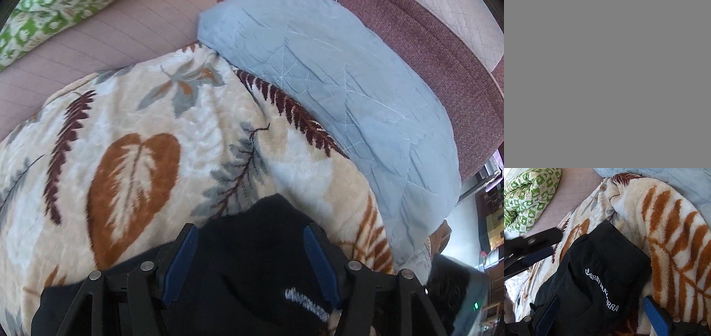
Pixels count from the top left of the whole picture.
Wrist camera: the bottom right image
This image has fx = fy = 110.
**Does the green-and-white checked quilt near (529,195) appear closer to the camera than the leaf-patterned blanket near (679,252) in this picture?
A) No B) Yes**
A

**Does pixel (523,301) appear closer to the camera than pixel (647,179) in this picture?
A) Yes B) No**
B

**Does the black pants near (602,274) appear closer to the camera than pixel (570,227) in this picture?
A) No B) Yes**
B

**Does pixel (521,307) appear closer to the camera than pixel (567,316) in this picture?
A) No B) Yes**
A

**Does pixel (632,251) appear closer to the camera than pixel (590,182) in this picture?
A) Yes B) No**
A

**Give an estimate of the distance between the leaf-patterned blanket near (679,252) and the green-and-white checked quilt near (529,195).
A) 1.09 metres B) 0.50 metres**
B

